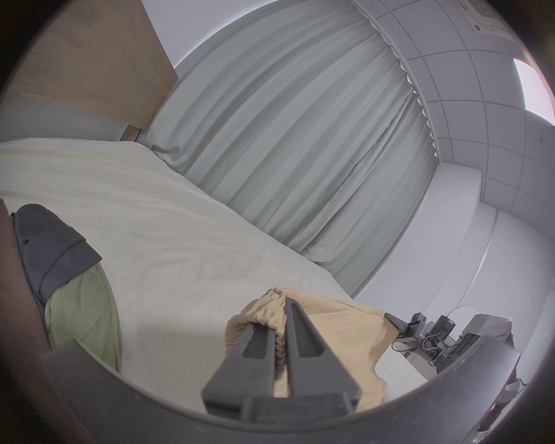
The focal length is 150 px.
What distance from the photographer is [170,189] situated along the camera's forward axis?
532mm

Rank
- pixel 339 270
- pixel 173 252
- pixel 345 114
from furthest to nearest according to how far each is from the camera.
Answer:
pixel 339 270 > pixel 345 114 > pixel 173 252

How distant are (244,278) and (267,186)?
0.759 meters

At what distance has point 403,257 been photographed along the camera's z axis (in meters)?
1.594

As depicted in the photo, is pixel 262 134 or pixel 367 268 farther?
pixel 367 268

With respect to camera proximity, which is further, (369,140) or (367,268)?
(367,268)

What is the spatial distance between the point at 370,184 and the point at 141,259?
1.625m

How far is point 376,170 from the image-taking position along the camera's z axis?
1250mm

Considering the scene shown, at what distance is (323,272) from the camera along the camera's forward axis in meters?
1.315

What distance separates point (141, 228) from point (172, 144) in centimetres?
75.0

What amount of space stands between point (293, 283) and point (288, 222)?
656 mm

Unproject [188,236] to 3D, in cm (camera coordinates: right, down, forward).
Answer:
(-25.1, 4.0, 38.1)

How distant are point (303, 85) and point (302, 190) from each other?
0.787 m

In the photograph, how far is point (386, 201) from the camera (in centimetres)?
142.6

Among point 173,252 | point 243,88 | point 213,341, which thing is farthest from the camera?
point 243,88

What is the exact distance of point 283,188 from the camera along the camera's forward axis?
110.0cm

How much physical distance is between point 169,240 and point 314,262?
4.336 ft

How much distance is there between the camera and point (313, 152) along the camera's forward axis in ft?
3.439

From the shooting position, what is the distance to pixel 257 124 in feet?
2.864

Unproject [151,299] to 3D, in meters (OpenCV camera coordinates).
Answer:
(-0.192, 0.117, 0.169)

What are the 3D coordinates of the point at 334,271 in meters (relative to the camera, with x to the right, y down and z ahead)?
(0.644, 0.551, 1.578)

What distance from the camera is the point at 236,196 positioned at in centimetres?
103.6

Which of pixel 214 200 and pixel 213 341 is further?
pixel 214 200
